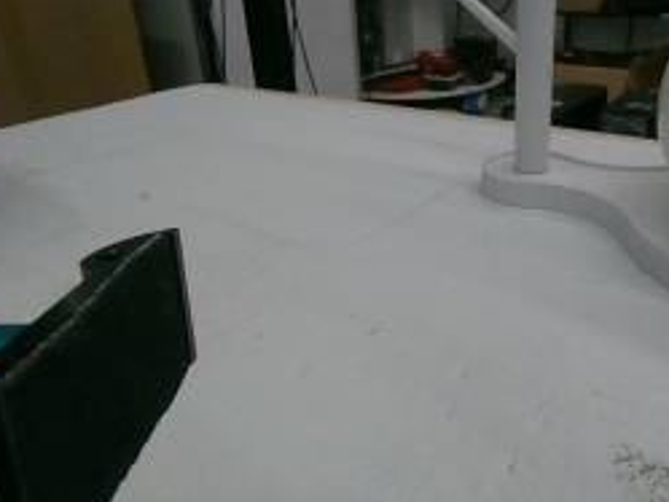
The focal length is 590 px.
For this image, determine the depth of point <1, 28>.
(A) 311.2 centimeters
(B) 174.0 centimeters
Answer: B
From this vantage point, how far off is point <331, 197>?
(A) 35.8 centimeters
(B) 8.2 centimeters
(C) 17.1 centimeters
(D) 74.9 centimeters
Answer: A
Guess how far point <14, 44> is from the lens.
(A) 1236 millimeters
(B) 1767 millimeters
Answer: B
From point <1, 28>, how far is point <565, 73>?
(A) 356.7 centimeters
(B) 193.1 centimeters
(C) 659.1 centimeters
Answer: B
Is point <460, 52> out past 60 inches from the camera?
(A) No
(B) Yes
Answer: B
